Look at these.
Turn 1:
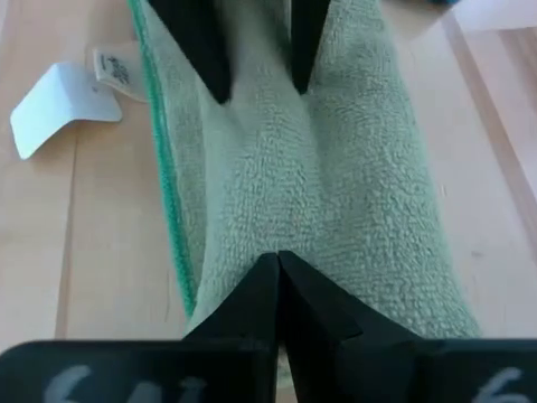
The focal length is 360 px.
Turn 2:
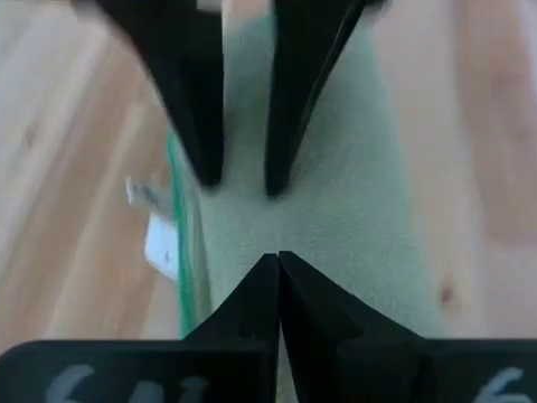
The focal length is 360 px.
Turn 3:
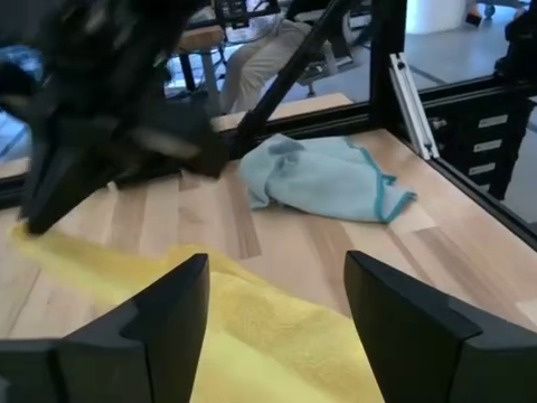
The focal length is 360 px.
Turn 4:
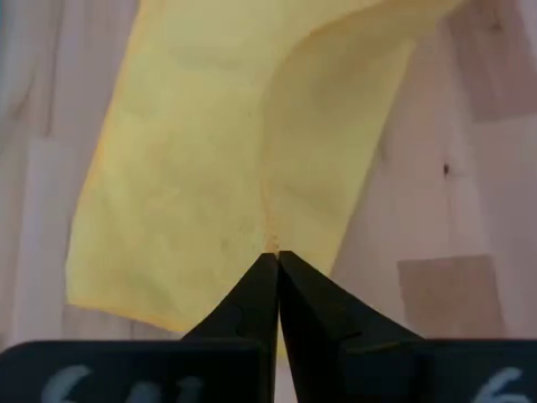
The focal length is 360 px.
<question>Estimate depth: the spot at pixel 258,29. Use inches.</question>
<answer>~10 inches.</answer>
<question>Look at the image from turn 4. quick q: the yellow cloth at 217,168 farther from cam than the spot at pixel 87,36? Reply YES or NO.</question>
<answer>NO.</answer>
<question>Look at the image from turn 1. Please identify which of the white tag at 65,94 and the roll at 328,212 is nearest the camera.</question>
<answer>The roll.</answer>
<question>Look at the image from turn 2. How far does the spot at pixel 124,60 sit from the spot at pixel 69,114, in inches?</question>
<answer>~2 inches.</answer>
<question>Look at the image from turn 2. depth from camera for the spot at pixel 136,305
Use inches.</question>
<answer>~6 inches.</answer>
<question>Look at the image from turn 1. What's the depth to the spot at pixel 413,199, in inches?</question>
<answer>~5 inches.</answer>
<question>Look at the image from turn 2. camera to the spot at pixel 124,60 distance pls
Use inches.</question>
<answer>~9 inches.</answer>
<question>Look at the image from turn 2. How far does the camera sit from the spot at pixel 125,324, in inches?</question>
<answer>~6 inches.</answer>
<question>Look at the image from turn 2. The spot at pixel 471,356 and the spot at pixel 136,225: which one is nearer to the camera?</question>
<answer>The spot at pixel 471,356.</answer>
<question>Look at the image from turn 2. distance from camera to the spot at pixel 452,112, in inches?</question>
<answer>~7 inches.</answer>
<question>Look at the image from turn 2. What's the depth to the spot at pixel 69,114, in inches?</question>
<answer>~8 inches.</answer>
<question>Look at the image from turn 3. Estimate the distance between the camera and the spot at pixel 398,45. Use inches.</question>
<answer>~20 inches.</answer>
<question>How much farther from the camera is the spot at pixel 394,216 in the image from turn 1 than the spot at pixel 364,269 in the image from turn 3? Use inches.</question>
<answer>1 inch.</answer>
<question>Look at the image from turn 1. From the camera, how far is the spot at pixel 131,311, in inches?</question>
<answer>~5 inches.</answer>
